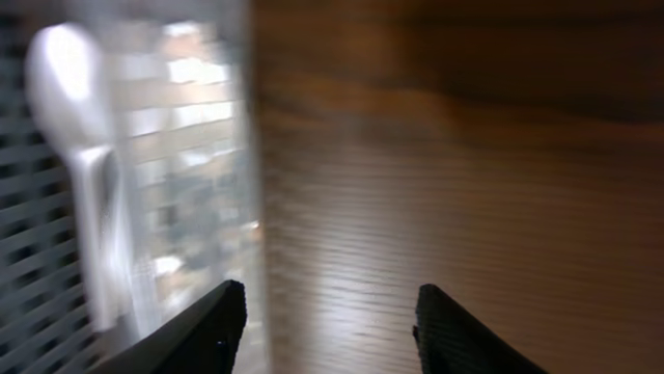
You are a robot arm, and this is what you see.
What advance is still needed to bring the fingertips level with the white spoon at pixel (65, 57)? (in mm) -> 97mm
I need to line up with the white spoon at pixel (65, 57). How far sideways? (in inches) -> 5in to the left
